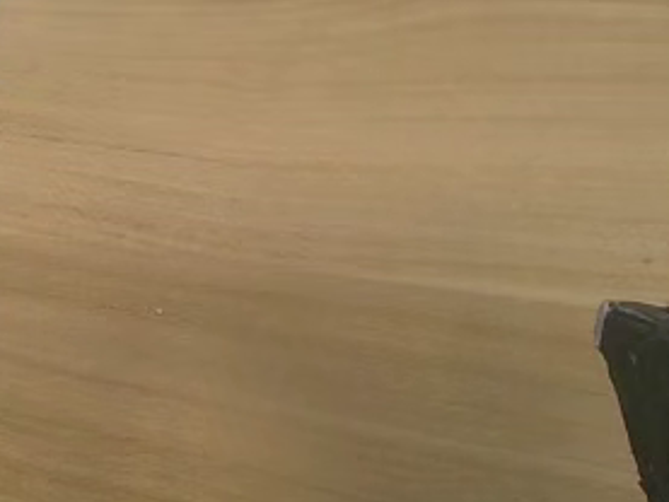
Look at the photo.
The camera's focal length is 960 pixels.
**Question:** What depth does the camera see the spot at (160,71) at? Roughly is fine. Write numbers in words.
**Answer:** Twenty-three centimetres

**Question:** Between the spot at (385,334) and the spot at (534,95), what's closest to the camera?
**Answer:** The spot at (385,334)

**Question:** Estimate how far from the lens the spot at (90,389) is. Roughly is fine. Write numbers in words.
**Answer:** Nineteen centimetres

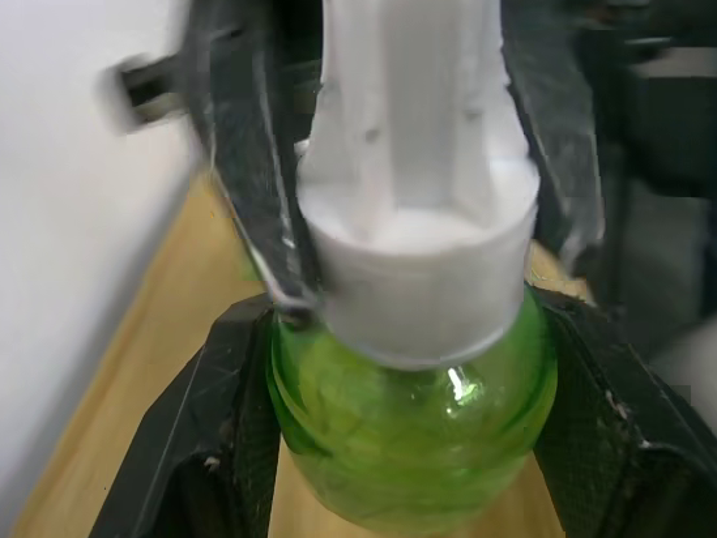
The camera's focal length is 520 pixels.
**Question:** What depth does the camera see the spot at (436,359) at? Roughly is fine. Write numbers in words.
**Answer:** Six centimetres

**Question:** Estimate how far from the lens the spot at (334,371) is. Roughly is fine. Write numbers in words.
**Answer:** Seven centimetres

